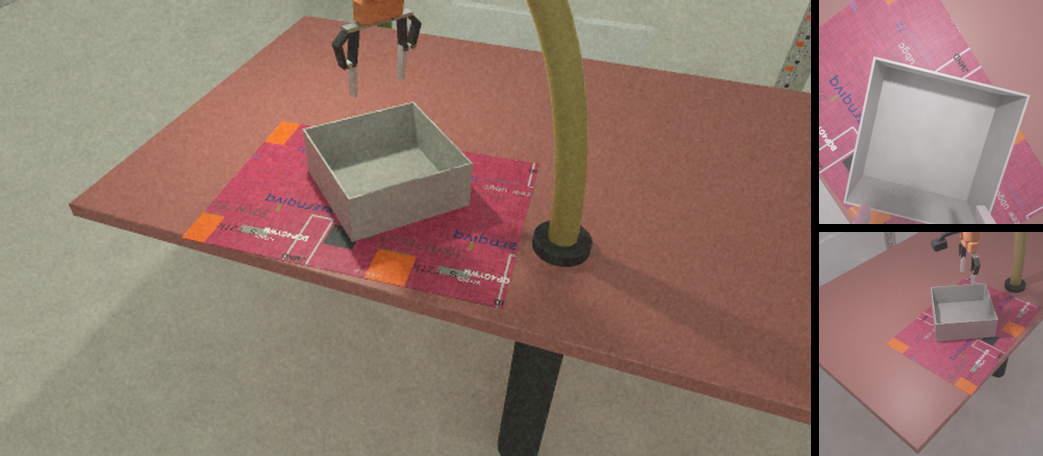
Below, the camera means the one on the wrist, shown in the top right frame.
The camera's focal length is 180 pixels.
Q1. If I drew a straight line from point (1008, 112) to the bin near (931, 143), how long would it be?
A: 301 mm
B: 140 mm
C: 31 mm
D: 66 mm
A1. B: 140 mm

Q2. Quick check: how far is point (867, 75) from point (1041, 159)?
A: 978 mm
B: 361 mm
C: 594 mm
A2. B: 361 mm

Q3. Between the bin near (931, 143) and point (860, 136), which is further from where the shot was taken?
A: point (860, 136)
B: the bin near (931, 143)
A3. B: the bin near (931, 143)

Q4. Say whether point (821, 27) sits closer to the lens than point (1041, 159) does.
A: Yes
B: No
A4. A: Yes

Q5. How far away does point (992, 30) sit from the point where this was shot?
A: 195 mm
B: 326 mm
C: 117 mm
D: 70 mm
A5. B: 326 mm

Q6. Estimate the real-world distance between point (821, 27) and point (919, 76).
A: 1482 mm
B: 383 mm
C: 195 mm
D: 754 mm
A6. C: 195 mm

